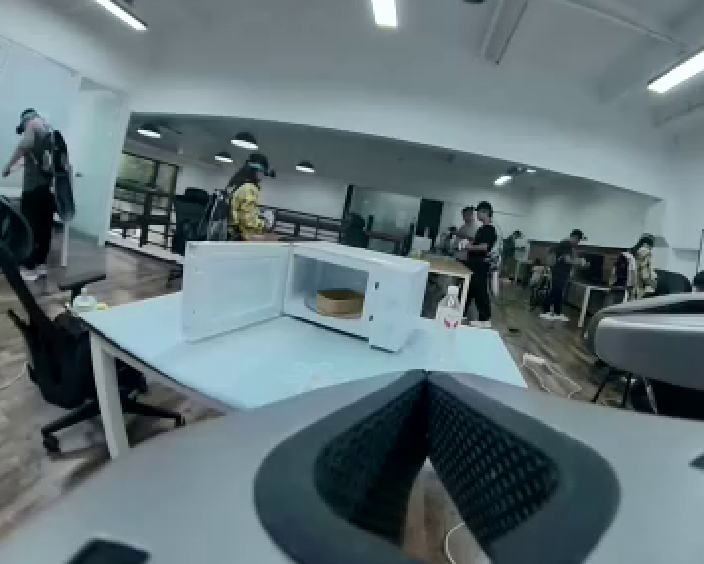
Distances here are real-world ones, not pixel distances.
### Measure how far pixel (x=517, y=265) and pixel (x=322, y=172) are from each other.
Straight line: 3.74 m.

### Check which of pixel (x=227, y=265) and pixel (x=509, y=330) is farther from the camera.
It's pixel (x=509, y=330).

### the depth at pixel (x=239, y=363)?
0.74 m or so.

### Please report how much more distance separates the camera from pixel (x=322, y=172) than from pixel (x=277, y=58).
I'd say 1.70 m.

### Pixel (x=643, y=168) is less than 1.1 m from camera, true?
no

